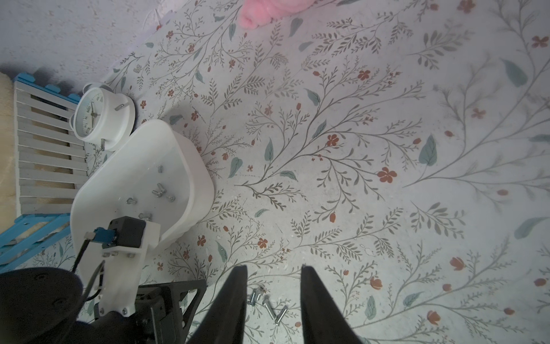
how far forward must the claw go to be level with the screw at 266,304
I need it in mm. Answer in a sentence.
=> For the fingertips to be even with the screw at 266,304, the arm must advance 90 mm.
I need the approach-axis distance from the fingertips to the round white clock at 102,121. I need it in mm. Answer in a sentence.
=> Depth-wise, along the approach, the round white clock at 102,121 lies in front of the fingers by 283 mm.
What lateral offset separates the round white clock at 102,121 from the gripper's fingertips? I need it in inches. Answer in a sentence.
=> In the left-right direction, the round white clock at 102,121 is displaced from the claw by 12.4 in to the left.
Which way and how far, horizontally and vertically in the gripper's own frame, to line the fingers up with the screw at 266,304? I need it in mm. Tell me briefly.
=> Move 9 mm to the left and 175 mm down.
